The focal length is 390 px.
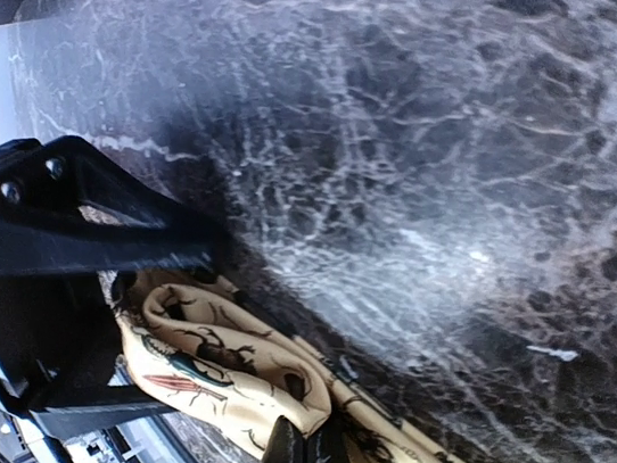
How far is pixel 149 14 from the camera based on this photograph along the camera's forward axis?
0.104 meters

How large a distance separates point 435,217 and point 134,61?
0.379 ft

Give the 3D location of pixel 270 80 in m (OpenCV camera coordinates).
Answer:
(-0.008, -0.032, 0.078)

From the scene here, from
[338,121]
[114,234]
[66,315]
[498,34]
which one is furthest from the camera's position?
[66,315]

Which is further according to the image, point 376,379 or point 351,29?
point 376,379

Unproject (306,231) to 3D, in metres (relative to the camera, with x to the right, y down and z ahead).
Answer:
(0.000, 0.000, 0.086)

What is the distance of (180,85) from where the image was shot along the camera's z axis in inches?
4.05

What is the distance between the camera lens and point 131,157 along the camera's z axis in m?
0.144

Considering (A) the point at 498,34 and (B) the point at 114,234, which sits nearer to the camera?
(A) the point at 498,34

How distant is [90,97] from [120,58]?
51 millimetres

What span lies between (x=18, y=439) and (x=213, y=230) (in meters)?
4.543

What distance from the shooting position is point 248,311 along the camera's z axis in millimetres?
108

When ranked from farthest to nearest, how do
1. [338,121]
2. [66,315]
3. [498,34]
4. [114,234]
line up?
[66,315]
[114,234]
[338,121]
[498,34]

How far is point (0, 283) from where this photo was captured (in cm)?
10.0

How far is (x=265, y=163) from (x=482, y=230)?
1.99 inches

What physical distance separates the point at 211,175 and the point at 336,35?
0.185 feet

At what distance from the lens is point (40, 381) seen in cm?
11.6

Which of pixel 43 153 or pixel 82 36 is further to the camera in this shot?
pixel 82 36

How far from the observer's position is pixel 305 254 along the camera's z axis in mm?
88

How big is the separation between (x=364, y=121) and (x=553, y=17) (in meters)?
0.036

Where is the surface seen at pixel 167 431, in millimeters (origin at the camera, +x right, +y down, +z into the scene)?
(-117, 168, 283)

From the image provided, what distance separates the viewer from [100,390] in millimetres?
115

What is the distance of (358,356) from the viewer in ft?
0.284
